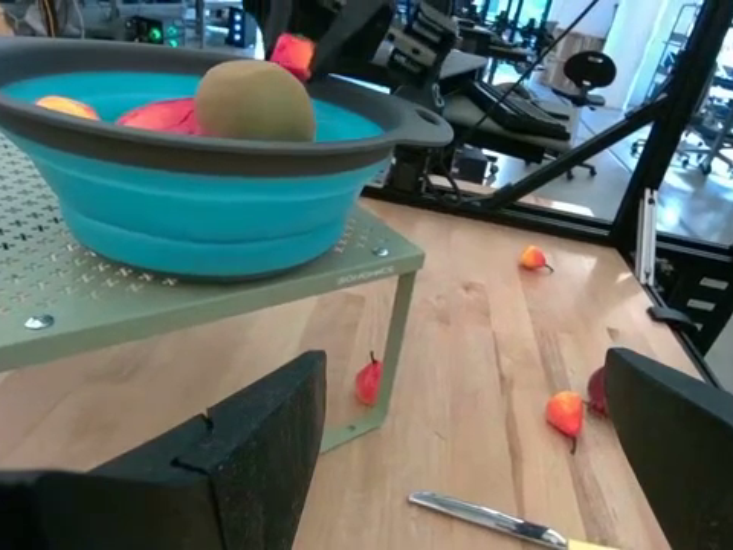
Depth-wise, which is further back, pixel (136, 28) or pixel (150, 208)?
pixel (136, 28)
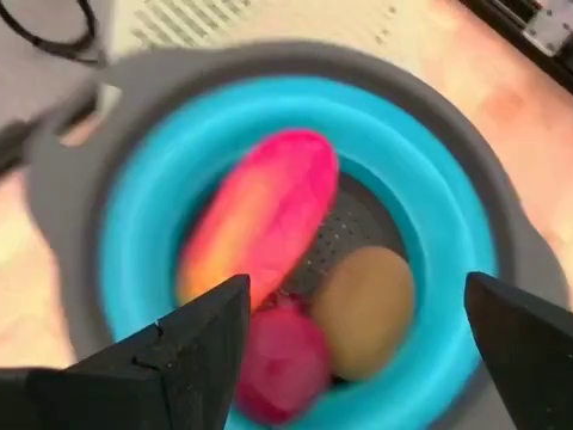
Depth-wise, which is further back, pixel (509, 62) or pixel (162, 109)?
pixel (509, 62)
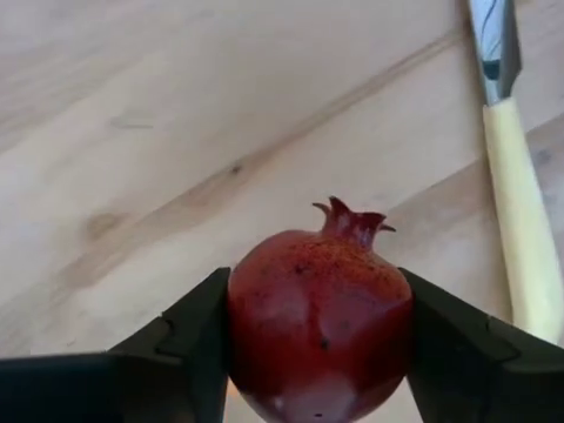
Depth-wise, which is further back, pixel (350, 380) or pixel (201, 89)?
pixel (201, 89)
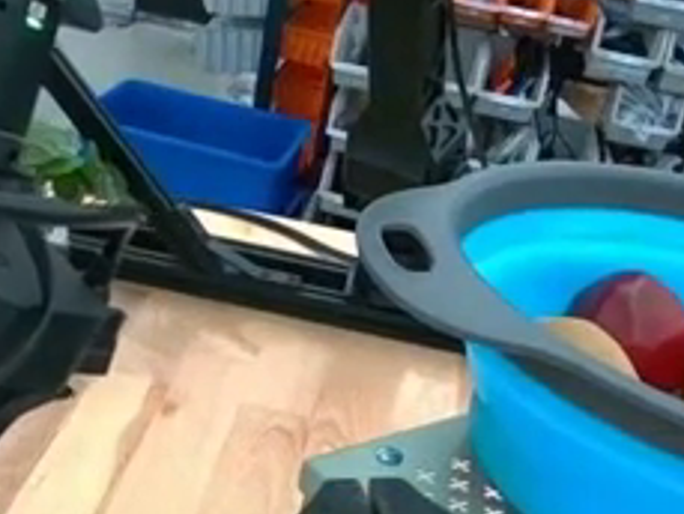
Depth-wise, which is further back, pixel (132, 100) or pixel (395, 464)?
pixel (132, 100)
